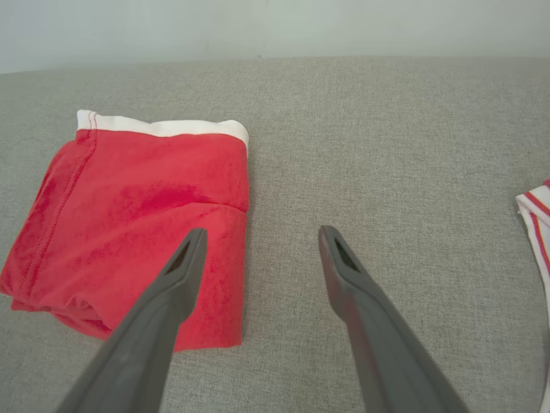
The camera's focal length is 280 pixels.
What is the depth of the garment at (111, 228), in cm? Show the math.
Real size ≈ 15.7 cm
Edge pixels: (25, 223), (245, 238)
Size in pixels = sqrt((245 - 25)^2 + (238 - 223)^2) = 221 px
Distance from the camera = focal length * real size / size in pixels = 280 * 15.7 / 221 = 19.9 cm
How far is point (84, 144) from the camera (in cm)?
21.8
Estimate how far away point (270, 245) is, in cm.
21.3
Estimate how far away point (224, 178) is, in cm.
20.0
